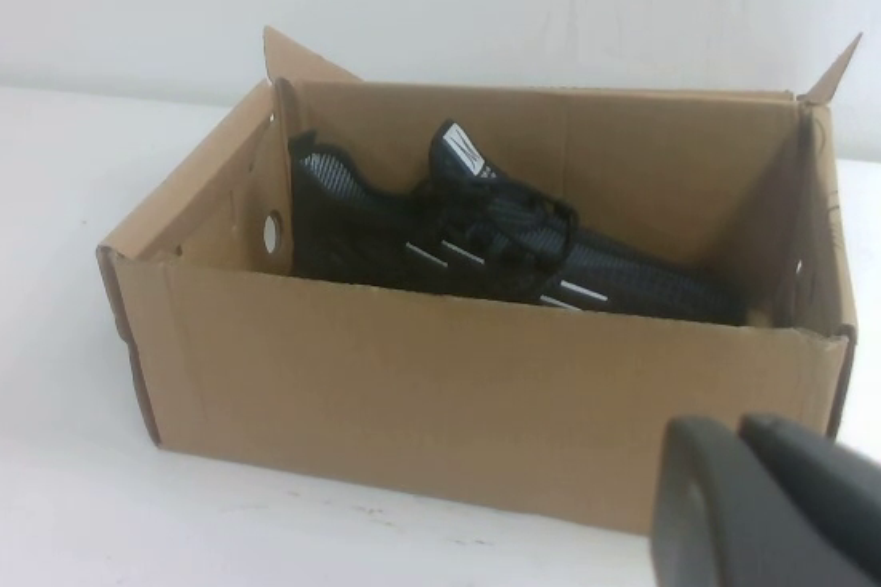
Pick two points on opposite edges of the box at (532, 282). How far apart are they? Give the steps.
Real span ~ 31.6 cm
Opposite edges: (102, 276), (849, 288)
Span in pixels = sqrt((849 - 102)**2 + (288 - 276)**2) = 747 px
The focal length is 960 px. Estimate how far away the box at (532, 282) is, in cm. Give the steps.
Depth = focal length * real span / span in pixels = 960 * 31.6 / 747 = 40.6 cm
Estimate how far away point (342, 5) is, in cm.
79.5
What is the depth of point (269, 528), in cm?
46.2
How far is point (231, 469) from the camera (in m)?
0.50
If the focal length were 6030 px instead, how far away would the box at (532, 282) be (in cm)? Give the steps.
Depth = focal length * real span / span in pixels = 6030 * 31.6 / 747 = 255.1 cm
